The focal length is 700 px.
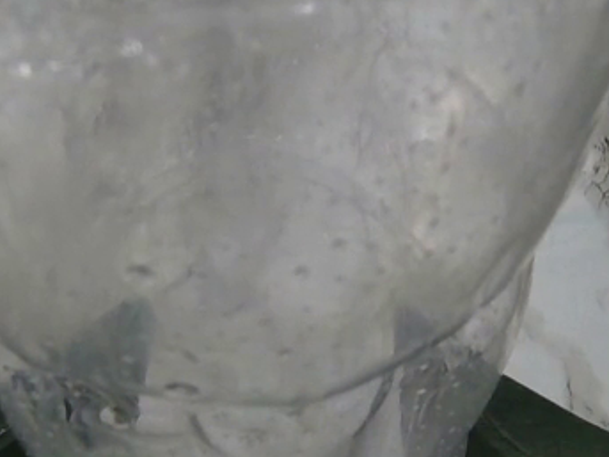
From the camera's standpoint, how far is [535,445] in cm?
7.6

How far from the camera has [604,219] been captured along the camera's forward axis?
0.267m

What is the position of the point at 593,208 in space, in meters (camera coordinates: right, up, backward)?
(0.112, 0.008, -0.269)

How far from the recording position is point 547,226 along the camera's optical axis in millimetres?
275

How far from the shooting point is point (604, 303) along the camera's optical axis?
255 mm

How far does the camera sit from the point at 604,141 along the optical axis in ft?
0.913

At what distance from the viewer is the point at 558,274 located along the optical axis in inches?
10.34

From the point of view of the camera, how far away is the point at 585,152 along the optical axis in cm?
28.2

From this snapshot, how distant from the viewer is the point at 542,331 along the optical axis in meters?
0.256

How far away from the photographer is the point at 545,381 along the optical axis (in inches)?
9.83
